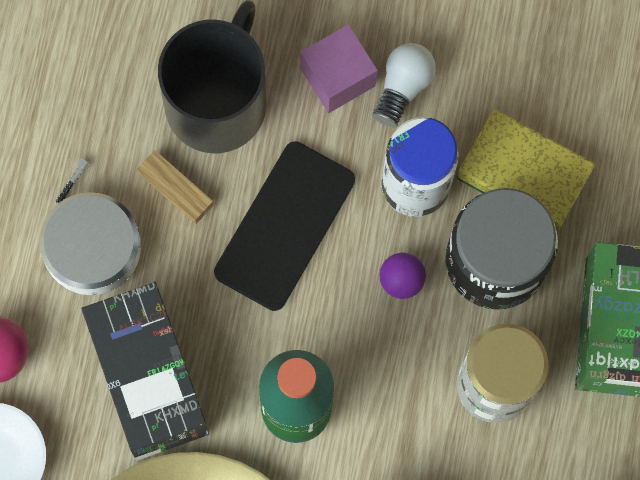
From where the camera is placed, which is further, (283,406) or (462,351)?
(462,351)

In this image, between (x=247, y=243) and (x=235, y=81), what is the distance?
148 mm

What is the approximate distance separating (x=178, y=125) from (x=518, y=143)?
0.295 meters

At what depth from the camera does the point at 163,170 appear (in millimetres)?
1935

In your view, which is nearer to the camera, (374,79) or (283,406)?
(283,406)

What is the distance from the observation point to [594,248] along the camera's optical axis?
1.880m

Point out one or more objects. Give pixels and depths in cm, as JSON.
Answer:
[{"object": "ball", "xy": [402, 275], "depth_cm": 189.4}, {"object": "sponge", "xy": [525, 165], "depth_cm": 192.8}]

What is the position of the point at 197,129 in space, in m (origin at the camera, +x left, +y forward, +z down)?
(0.104, 1.884, -0.094)

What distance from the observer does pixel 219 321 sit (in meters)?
1.924

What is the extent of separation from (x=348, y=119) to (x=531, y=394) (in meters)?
0.322

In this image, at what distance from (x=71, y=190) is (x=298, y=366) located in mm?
321

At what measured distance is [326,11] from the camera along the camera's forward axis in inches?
78.15

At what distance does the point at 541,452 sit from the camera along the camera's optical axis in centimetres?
190.3

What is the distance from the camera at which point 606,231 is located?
6.382 feet

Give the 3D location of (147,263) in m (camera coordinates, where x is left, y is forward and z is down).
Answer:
(0.150, 1.934, 0.020)

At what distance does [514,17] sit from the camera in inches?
78.19

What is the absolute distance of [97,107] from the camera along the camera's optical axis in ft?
6.442
